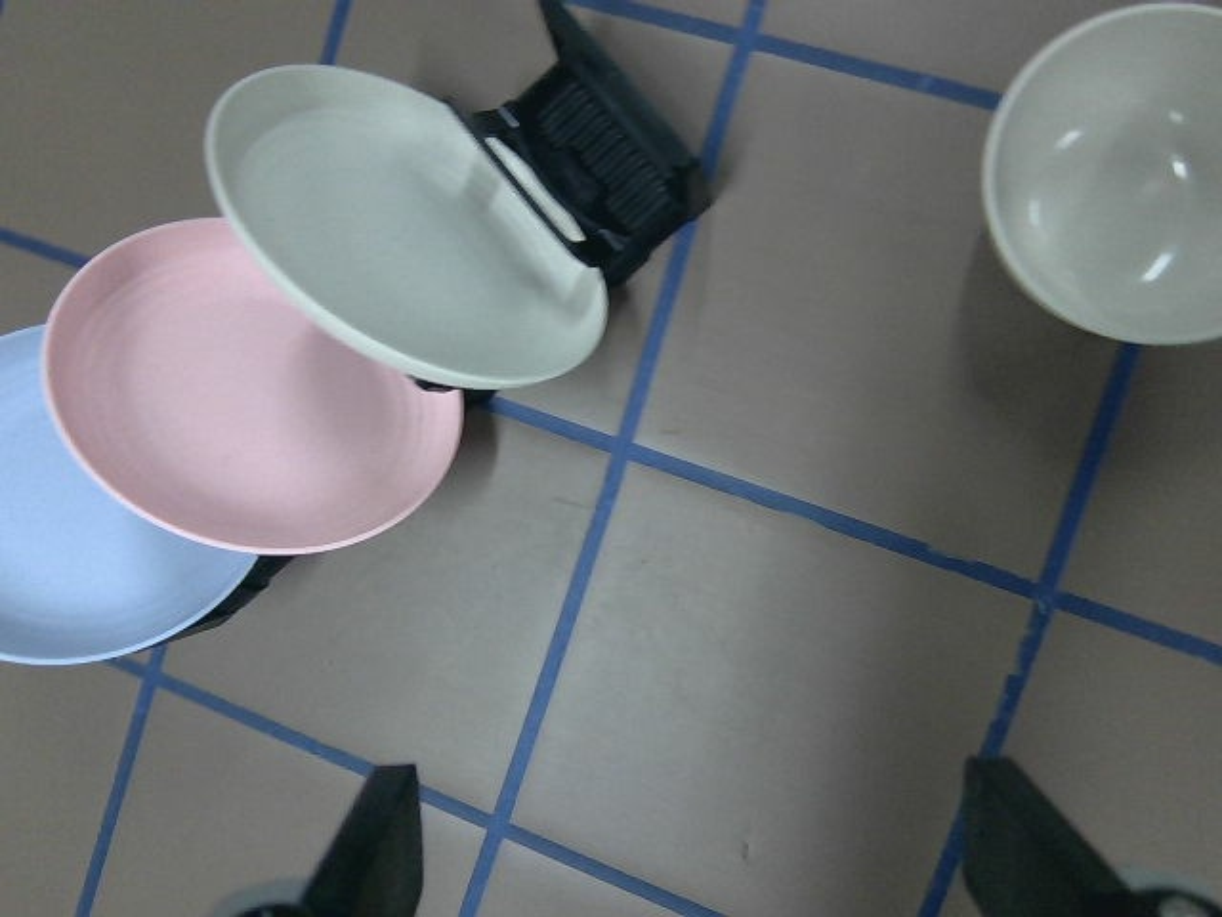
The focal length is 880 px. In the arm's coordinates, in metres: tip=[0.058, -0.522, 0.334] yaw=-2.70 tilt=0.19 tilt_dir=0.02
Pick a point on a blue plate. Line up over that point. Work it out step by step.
Blue plate: at (100, 583)
Going straight down, the gripper lands at: (744, 544)
Offset right in the picture ≈ -0.349 m
Offset up in the picture ≈ -0.018 m
Picture right, in the arm's axes = (cos(yaw), sin(yaw)) = (cos(-2.70), sin(-2.70)) = (-0.904, -0.427)
Picture up, in the arm's axes = (-sin(yaw), cos(yaw)) = (0.427, -0.904)
Move = offset right * picture right + offset up * picture up = -0.349 * (-0.904, -0.427) + (-0.018) * (0.427, -0.904) = (0.308, 0.165) m
Goal = tip + move = (0.058, -0.522) + (0.308, 0.165) = (0.366, -0.357) m
Distance to move = sqrt(0.308^2 + 0.165^2) = 0.349 m
Lined up before the move (within 0.02 m)? 0.349 >= 0.02, so no
